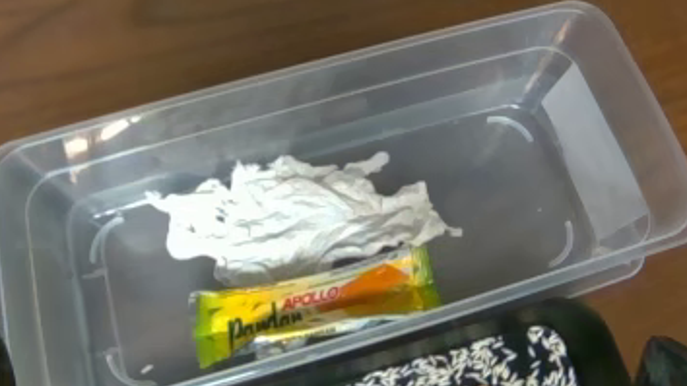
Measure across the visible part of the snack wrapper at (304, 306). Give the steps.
Physical size: about 13.4 cm
Edge pixels: (194, 330), (431, 279)
Apparent size = sqrt((431 - 194)^2 + (330 - 279)^2) = 242 px
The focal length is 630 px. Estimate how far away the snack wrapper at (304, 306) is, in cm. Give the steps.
Depth = focal length * physical size / apparent size = 630 * 13.4 / 242 = 34.9 cm
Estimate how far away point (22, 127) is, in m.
0.412
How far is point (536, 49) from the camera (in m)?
0.355
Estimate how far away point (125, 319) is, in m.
0.362
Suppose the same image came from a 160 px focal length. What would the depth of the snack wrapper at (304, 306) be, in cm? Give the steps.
Depth = focal length * physical size / apparent size = 160 * 13.4 / 242 = 8.9 cm
